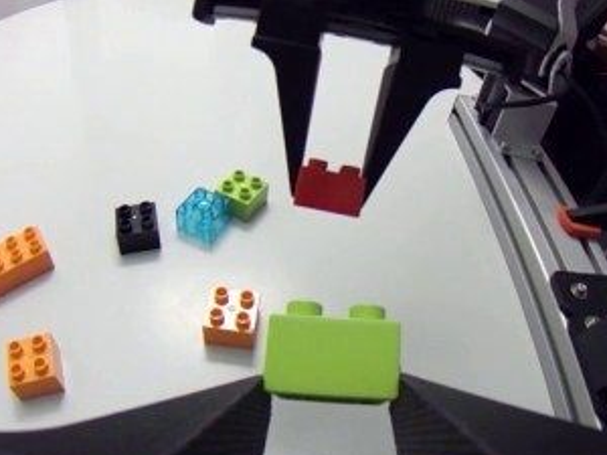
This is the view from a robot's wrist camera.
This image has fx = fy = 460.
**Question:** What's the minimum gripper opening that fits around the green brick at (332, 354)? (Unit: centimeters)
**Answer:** 2.0cm.

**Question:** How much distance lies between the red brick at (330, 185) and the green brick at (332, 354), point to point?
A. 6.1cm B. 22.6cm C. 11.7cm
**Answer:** C

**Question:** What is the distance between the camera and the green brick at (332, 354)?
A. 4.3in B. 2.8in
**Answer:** A

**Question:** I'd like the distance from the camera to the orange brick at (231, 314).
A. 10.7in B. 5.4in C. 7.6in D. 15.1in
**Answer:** A

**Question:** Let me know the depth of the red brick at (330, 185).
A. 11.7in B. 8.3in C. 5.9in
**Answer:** B

